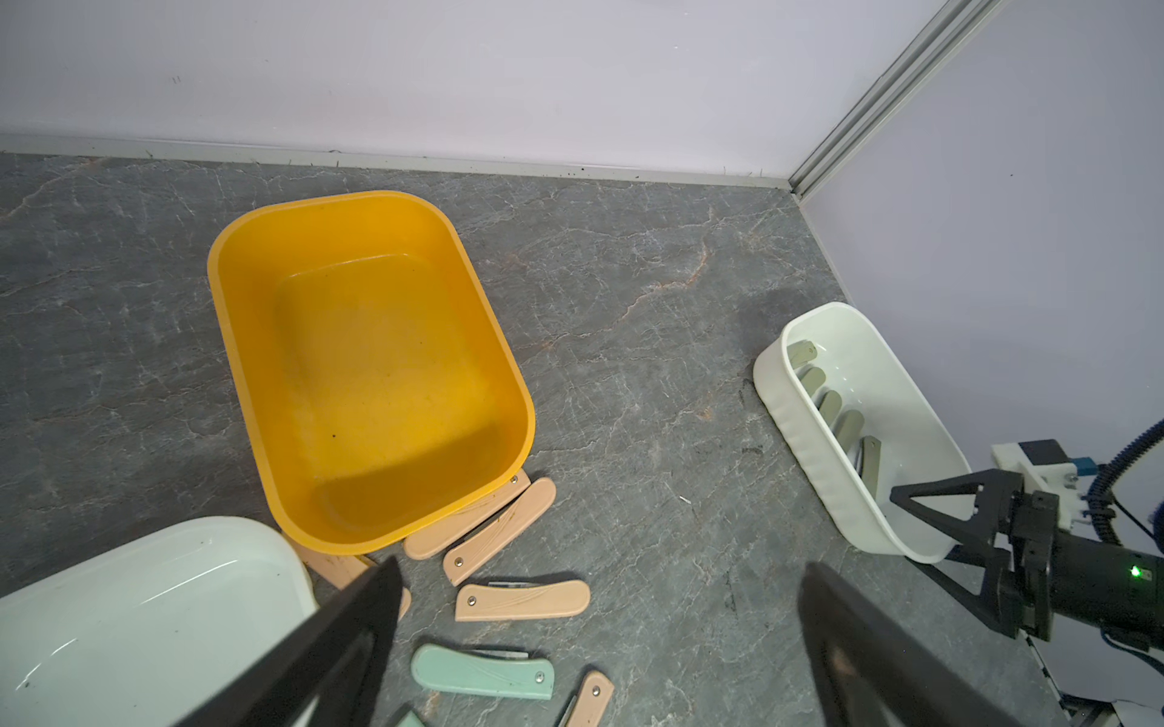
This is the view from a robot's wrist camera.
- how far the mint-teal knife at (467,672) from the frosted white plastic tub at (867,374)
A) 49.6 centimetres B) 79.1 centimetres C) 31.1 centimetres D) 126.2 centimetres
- A
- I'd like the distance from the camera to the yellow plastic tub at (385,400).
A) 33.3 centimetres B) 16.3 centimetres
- A
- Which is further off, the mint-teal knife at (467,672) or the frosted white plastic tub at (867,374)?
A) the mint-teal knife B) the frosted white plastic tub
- B
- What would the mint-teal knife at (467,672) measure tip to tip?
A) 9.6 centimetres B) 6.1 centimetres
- A
